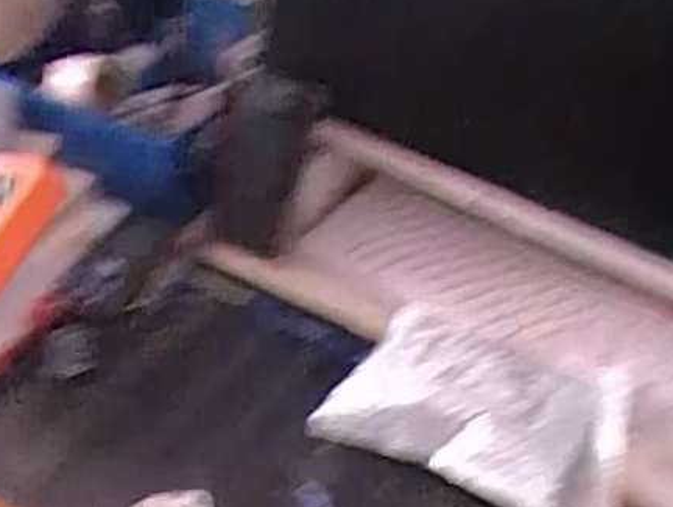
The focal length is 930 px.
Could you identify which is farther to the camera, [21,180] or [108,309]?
[108,309]

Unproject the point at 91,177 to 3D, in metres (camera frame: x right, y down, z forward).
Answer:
(-0.231, -0.072, 0.888)

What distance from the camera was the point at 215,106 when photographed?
89.1 cm

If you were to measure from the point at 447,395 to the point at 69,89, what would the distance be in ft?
1.560

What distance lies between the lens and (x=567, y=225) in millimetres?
813

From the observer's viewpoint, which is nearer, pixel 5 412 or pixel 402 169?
pixel 5 412

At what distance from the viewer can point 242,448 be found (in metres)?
0.711

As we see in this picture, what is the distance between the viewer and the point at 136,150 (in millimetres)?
885

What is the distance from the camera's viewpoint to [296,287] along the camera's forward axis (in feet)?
2.764

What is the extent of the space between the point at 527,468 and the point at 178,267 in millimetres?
375

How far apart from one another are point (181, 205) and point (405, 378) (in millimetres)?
312

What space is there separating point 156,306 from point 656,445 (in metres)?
0.433

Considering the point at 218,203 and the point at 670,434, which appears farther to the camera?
the point at 218,203

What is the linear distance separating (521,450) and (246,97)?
1.493ft

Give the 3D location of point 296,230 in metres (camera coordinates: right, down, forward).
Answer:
(-0.040, -0.024, 0.944)

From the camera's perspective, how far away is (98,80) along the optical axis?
894 mm

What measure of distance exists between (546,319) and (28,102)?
0.509 m

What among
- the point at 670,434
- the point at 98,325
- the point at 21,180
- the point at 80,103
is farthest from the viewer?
the point at 80,103

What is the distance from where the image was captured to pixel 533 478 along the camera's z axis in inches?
25.31

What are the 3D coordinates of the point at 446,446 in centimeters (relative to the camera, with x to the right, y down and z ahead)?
(8.1, 14.2, 67.6)

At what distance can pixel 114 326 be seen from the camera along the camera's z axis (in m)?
0.799

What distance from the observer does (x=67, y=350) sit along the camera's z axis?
0.773m

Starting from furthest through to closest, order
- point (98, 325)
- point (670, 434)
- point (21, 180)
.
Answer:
point (98, 325) > point (670, 434) > point (21, 180)
